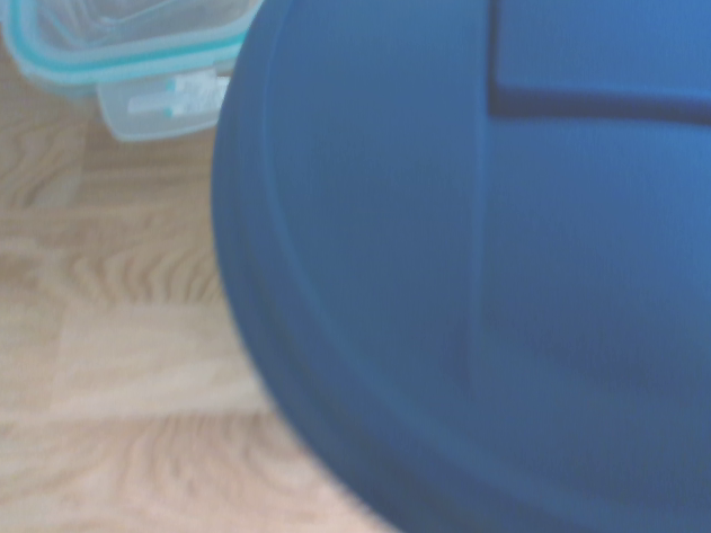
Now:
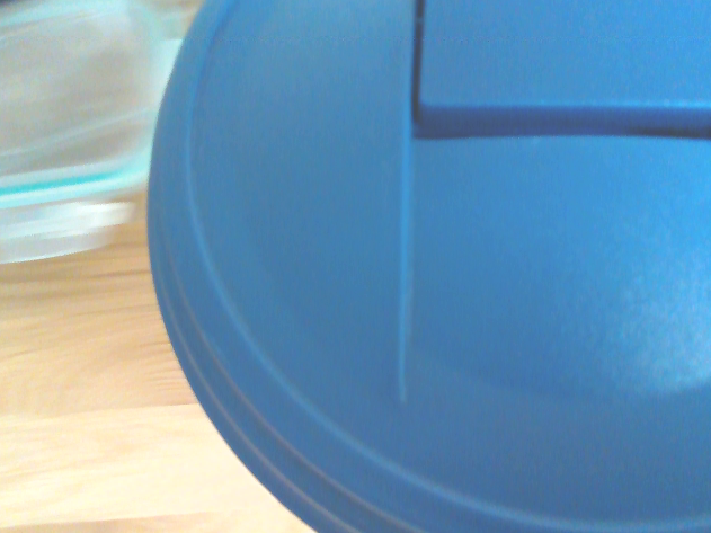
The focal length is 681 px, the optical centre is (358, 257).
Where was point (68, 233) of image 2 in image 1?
[188, 111]
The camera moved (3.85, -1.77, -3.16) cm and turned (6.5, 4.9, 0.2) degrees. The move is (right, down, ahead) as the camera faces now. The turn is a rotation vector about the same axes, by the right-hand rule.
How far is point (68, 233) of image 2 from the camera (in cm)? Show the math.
In image 1: (188, 111)
Lens distortion: small
With the camera's turn undone = (188, 111) rotated by (-6.5, -4.9, -0.2) degrees = (128, 188)
Parallax in x = 128 − 68 = 60 px
Pixels from centre = 128 − 358 = -230 px
Depth = (focal length × move right − pixels from centre × move ahead) ÷ parallax = (681 × 3.85 − (-230) × (-3.16)) ÷ 60 = (2621.85 − 726.8) ÷ 60 = 1895.05 ÷ 60 = 31.6 cm
